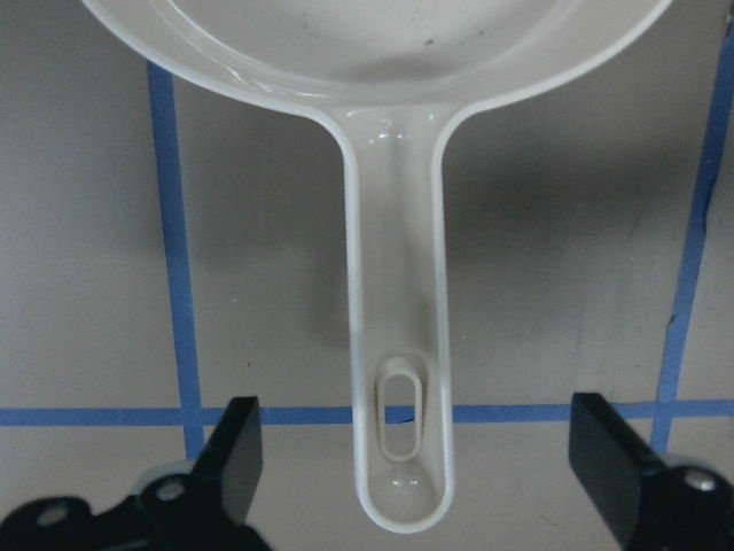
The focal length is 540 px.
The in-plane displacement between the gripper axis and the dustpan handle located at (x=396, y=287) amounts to 6 mm to the left and 32 mm up.
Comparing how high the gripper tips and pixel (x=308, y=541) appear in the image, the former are higher.
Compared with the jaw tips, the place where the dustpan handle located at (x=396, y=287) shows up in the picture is higher.
